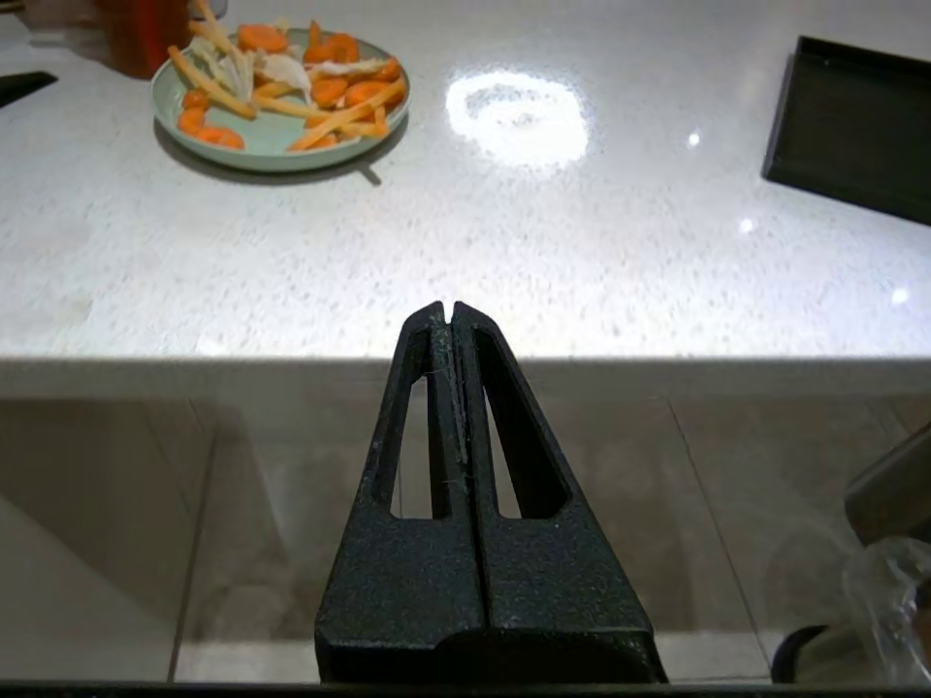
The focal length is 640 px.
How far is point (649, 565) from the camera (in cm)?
116.2
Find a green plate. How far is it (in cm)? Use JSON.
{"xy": [274, 129], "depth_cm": 47.1}
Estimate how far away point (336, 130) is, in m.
0.448
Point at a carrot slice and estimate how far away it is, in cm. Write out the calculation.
Pixel: (258, 35)
Endpoints: (238, 38), (286, 38)
Apparent size = 286 - 238 = 48 px
Physical size: about 3.8 cm
Depth = focal length * physical size / apparent size = 640 * 3.8 / 48 = 50.7 cm
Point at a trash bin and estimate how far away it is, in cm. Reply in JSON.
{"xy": [930, 495], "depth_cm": 107.0}
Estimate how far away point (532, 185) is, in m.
0.453
